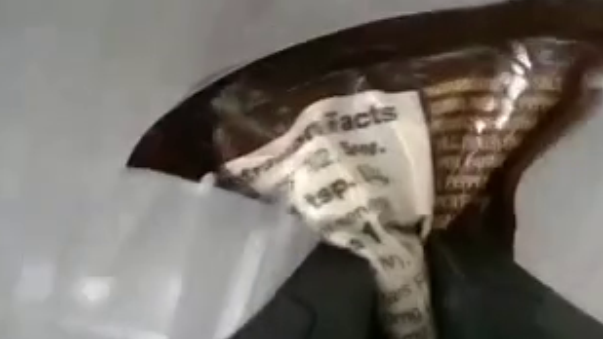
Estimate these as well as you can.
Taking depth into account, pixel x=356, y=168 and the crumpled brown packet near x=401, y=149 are 7 millimetres apart.
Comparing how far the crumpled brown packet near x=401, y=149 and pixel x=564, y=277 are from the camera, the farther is pixel x=564, y=277.
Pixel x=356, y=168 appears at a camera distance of 94 millimetres.
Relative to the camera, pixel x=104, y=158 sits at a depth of 123 millimetres.
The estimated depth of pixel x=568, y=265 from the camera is 138 millimetres.
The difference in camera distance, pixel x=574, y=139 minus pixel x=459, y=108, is 32 millimetres.
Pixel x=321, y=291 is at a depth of 75 millimetres.
